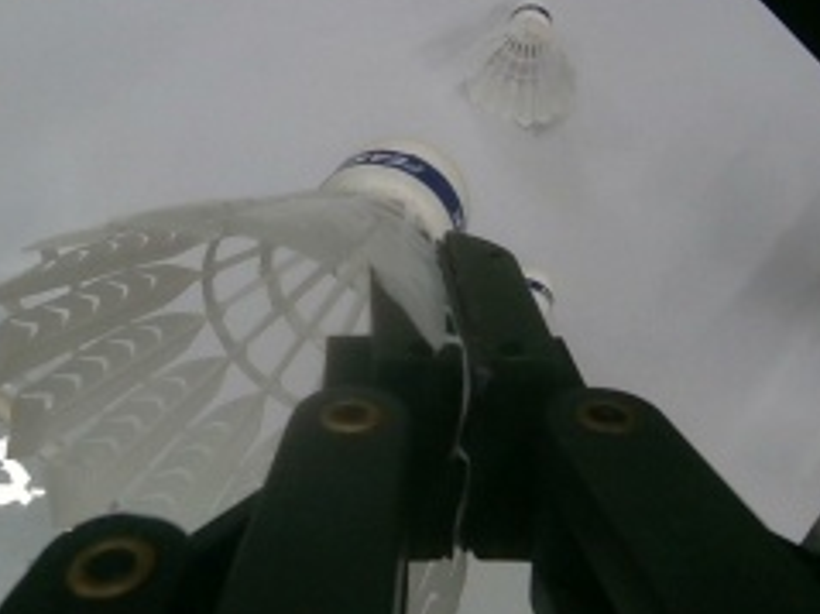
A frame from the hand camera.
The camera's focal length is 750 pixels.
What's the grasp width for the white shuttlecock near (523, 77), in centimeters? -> 6.8
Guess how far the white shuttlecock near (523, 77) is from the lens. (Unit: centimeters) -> 45.7
